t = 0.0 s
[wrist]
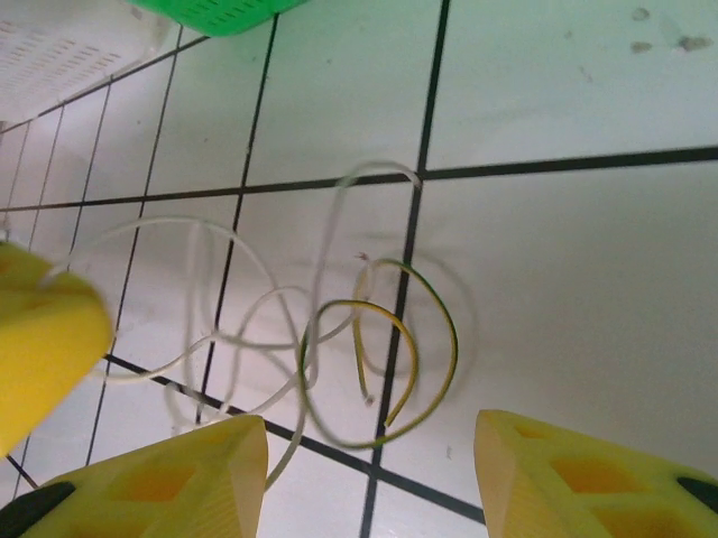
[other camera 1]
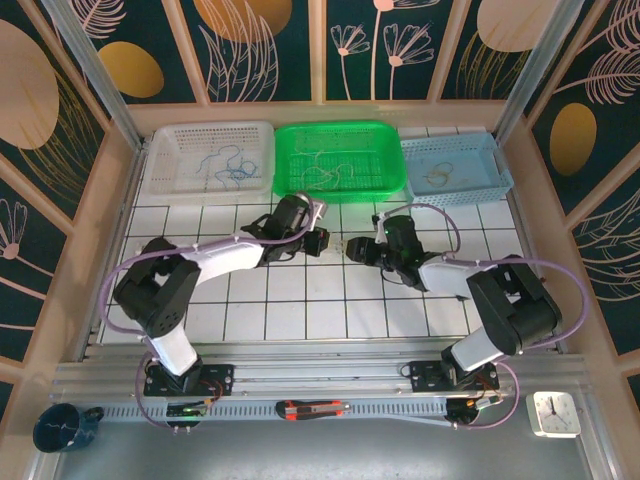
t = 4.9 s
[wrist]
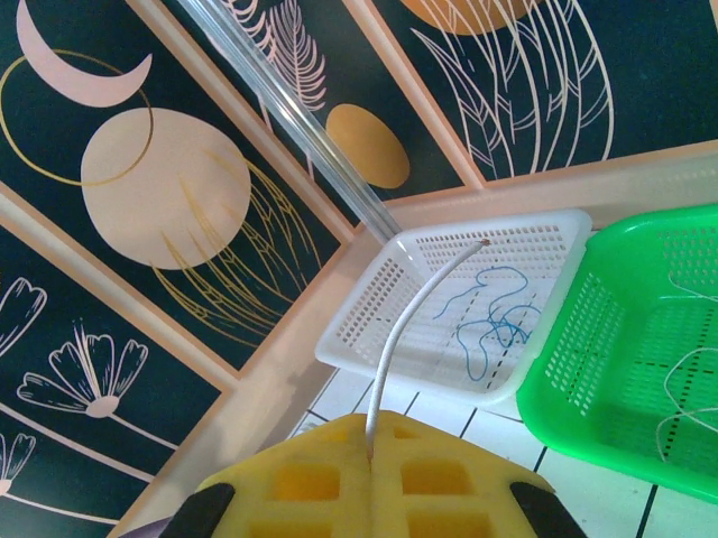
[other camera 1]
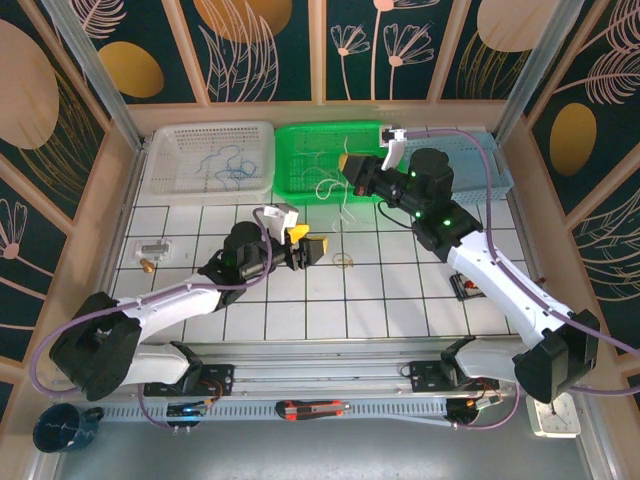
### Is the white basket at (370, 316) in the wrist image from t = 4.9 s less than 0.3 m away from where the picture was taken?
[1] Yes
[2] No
[2] No

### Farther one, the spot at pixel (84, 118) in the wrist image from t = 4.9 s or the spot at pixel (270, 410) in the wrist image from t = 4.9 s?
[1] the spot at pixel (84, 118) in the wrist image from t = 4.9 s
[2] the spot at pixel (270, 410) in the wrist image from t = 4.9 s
[2] the spot at pixel (270, 410) in the wrist image from t = 4.9 s

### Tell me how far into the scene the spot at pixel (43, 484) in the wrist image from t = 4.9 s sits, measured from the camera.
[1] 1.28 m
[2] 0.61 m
[2] 0.61 m

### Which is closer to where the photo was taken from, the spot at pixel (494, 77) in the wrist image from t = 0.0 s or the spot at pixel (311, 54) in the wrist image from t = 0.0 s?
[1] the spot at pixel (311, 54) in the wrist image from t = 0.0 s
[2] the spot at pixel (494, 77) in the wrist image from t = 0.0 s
[2] the spot at pixel (494, 77) in the wrist image from t = 0.0 s

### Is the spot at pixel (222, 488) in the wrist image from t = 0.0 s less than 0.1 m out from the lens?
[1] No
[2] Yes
[2] Yes

